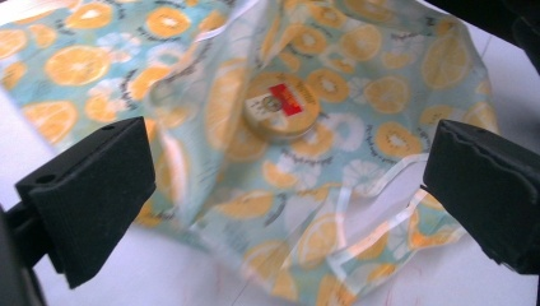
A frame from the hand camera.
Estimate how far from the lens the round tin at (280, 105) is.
252 mm.

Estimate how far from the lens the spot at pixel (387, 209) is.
244 mm.

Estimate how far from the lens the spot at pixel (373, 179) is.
256 mm.

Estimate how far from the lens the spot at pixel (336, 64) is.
323 mm.

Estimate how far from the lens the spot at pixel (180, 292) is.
188 mm.

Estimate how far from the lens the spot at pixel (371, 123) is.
285 mm.

